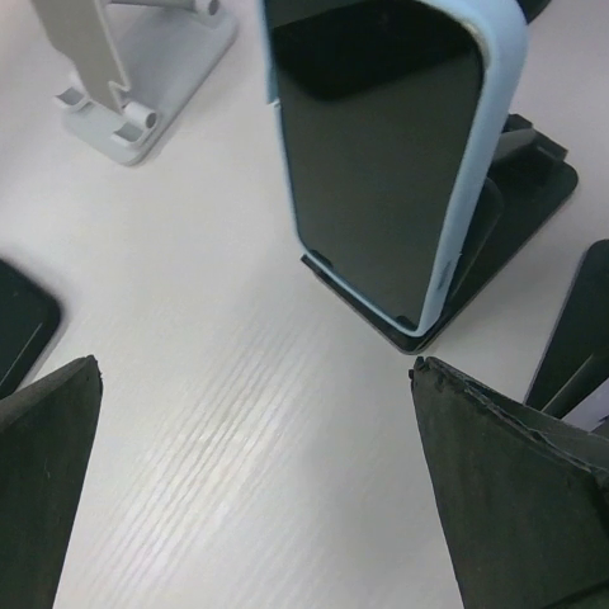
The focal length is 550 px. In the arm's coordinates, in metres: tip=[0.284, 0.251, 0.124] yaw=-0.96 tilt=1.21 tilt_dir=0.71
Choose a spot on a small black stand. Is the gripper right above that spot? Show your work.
Small black stand: at (530, 183)
Going straight down, the gripper lands at: (319, 415)
Gap right in the image ≈ 0.103 m
Gap up in the image ≈ 0.101 m
Image right, in the arm's axes = (cos(yaw), sin(yaw)) = (cos(-0.96), sin(-0.96)) = (0.574, -0.819)
Image up, in the arm's axes = (-sin(yaw), cos(yaw)) = (0.819, 0.574)
Move = gap right * image right + gap up * image up = 0.103 * (0.574, -0.819) + 0.101 * (0.819, 0.574) = (0.142, -0.026) m
Target = tip + move = (0.284, 0.251) + (0.142, -0.026) = (0.426, 0.225) m
Distance to move = sqrt(0.142^2 + (-0.026)^2) = 0.144 m
Lined up (within 0.02 m)? 0.144 >= 0.02, so no
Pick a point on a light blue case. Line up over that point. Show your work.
Light blue case: at (500, 24)
Going straight down, the gripper lands at: (319, 415)
Gap right in the image ≈ 0.063 m
Gap up in the image ≈ 0.055 m
Image right, in the arm's axes = (cos(yaw), sin(yaw)) = (cos(-0.96), sin(-0.96)) = (0.574, -0.819)
Image up, in the arm's axes = (-sin(yaw), cos(yaw)) = (0.819, 0.574)
Move = gap right * image right + gap up * image up = 0.063 * (0.574, -0.819) + 0.055 * (0.819, 0.574) = (0.081, -0.020) m
Target = tip + move = (0.284, 0.251) + (0.081, -0.020) = (0.365, 0.231) m
Distance to move = sqrt(0.081^2 + (-0.020)^2) = 0.083 m
Already lined up (within 0.02 m)? 0.083 >= 0.02, so no
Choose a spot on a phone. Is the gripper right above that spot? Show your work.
Phone: at (396, 70)
Going straight down, the gripper lands at: (319, 415)
Gap right in the image ≈ 0.043 m
Gap up in the image ≈ 0.063 m
Image right, in the arm's axes = (cos(yaw), sin(yaw)) = (cos(-0.96), sin(-0.96)) = (0.574, -0.819)
Image up, in the arm's axes = (-sin(yaw), cos(yaw)) = (0.819, 0.574)
Move = gap right * image right + gap up * image up = 0.043 * (0.574, -0.819) + 0.063 * (0.819, 0.574) = (0.076, 0.001) m
Target = tip + move = (0.284, 0.251) + (0.076, 0.001) = (0.360, 0.252) m
Distance to move = sqrt(0.076^2 + 0.001^2) = 0.076 m
Lined up (within 0.02 m)? 0.076 >= 0.02, so no
